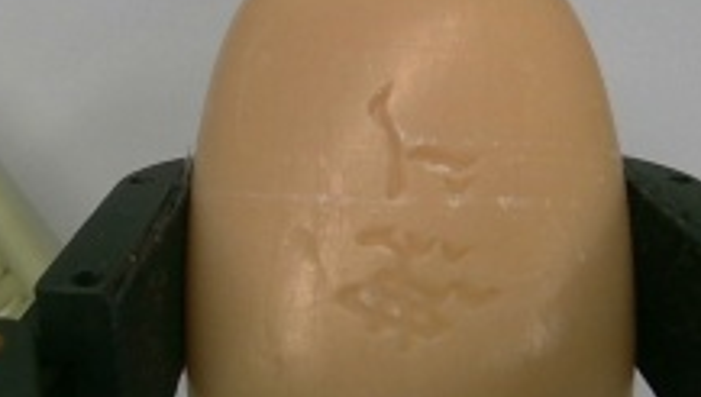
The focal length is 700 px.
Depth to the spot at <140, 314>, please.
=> about 73mm
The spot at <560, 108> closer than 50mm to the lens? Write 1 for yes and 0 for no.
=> 0
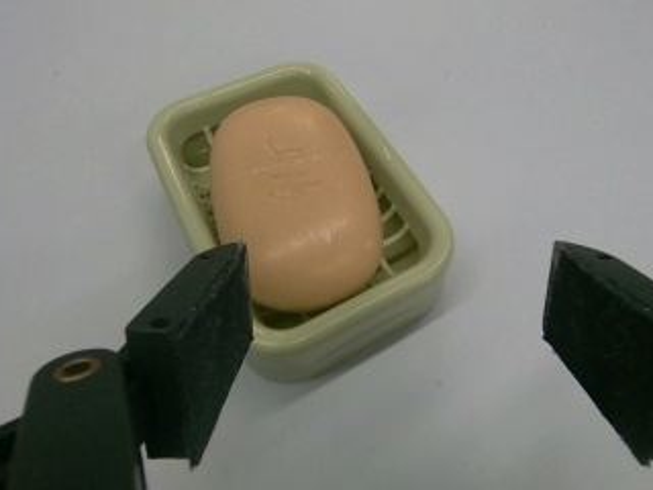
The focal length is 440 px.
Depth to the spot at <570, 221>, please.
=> about 192mm
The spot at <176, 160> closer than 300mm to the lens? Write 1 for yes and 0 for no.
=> 1
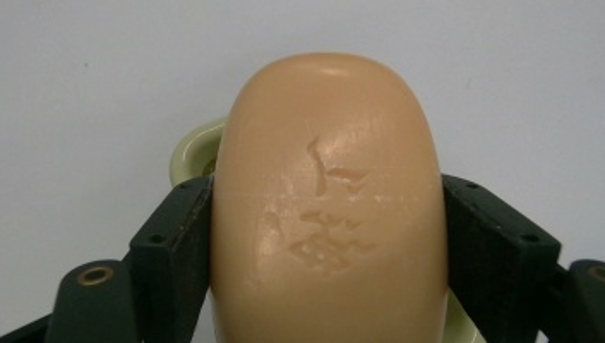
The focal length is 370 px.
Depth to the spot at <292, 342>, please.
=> about 71mm
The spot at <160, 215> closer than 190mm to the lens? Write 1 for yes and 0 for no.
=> 1
